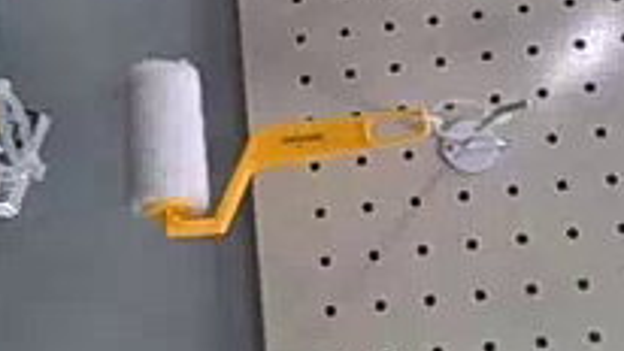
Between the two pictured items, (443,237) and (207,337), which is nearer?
(443,237)

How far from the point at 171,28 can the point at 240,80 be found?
6.9cm

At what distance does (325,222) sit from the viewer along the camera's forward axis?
15.87 inches

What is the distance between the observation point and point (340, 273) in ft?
1.299

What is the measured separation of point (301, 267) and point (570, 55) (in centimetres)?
21.4

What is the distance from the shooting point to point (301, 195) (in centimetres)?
40.8

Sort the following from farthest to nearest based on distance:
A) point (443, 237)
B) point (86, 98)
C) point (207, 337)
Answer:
1. point (86, 98)
2. point (207, 337)
3. point (443, 237)

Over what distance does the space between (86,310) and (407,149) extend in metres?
0.234

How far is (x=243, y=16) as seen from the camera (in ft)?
1.429

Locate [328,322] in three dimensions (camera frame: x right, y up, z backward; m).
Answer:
(0.009, -0.085, -0.391)

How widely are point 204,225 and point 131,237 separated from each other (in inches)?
5.55

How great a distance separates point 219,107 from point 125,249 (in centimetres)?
11.6

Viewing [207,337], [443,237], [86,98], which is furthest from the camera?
[86,98]

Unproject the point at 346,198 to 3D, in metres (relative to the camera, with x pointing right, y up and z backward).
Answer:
(0.020, -0.013, -0.405)

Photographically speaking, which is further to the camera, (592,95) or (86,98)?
(86,98)

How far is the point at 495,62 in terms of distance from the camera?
41.6 centimetres

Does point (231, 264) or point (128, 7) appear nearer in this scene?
point (231, 264)

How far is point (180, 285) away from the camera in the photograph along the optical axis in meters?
0.432

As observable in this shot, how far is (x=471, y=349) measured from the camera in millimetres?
383

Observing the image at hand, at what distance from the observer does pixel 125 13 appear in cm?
47.8

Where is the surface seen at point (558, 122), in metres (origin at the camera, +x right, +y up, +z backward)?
(0.150, 0.033, -0.406)

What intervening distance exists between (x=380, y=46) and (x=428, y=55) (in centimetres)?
3.1

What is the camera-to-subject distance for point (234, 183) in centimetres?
33.5
